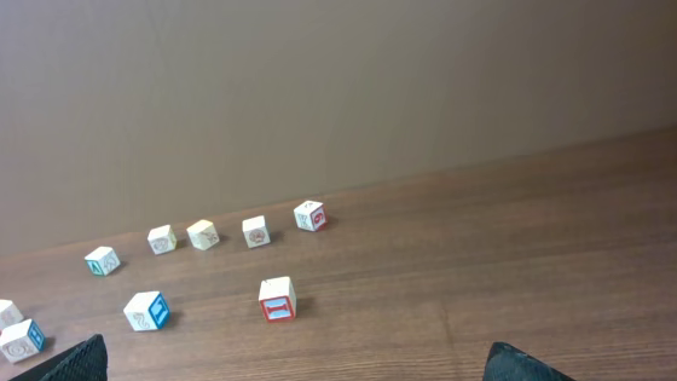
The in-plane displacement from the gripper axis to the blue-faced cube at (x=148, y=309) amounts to 15.6 cm left and 18.6 cm down.
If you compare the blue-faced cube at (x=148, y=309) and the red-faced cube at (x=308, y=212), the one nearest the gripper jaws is the blue-faced cube.
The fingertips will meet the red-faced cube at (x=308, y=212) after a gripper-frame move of 1.4 cm right, 14.0 cm down and 40.3 cm forward.
